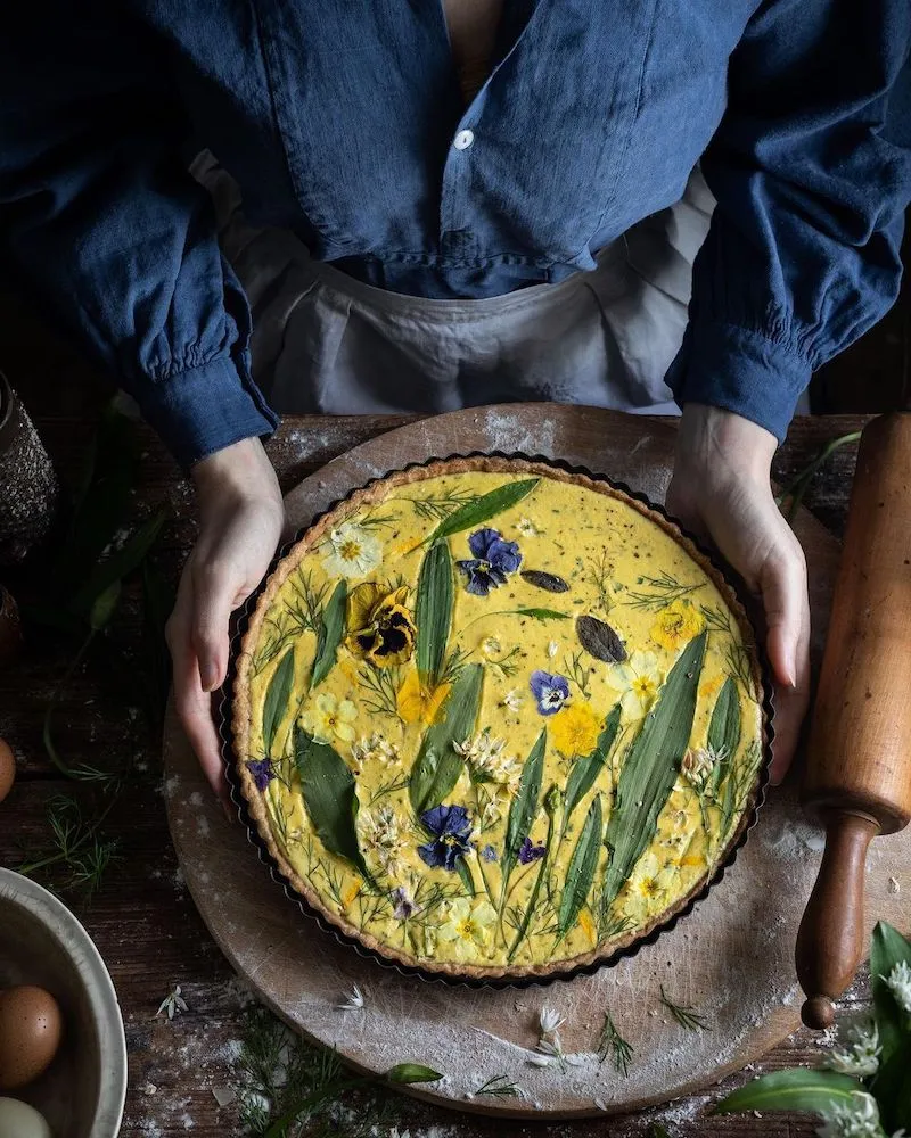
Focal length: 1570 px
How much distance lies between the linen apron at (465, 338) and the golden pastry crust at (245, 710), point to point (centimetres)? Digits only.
25.9
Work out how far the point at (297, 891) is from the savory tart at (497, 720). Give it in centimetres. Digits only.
12.5
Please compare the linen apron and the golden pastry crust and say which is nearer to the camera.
golden pastry crust
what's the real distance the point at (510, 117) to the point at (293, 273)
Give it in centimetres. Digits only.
23.5
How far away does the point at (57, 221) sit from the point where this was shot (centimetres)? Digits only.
76.9
